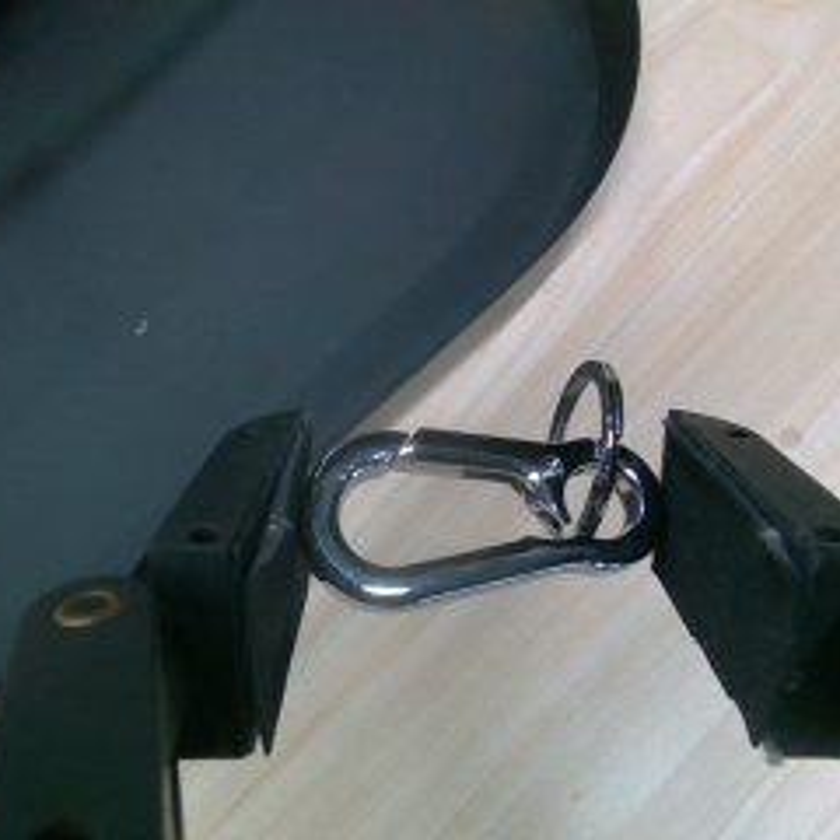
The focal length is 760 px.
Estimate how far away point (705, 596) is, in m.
0.09
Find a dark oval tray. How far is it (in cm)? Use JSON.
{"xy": [120, 243], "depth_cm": 20.8}
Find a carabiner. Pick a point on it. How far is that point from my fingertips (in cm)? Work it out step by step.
Where the fingertips would meet: at (478, 470), depth ≈ 11.4 cm
Carabiner: at (530, 463), depth ≈ 9.6 cm
Forward = object depth − fingertip depth = 9.6 − 11.4 = -1.8 cm
Right of the fingertips ≈ 0.5 cm
Down from the fingertips ≈ -0.2 cm
Total distance = √(forward² + right² + down²) = √((-1.8)² + 0.5² + (-0.2)²) = 1.9 cm
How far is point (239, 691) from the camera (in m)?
0.07
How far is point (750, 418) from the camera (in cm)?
22.5
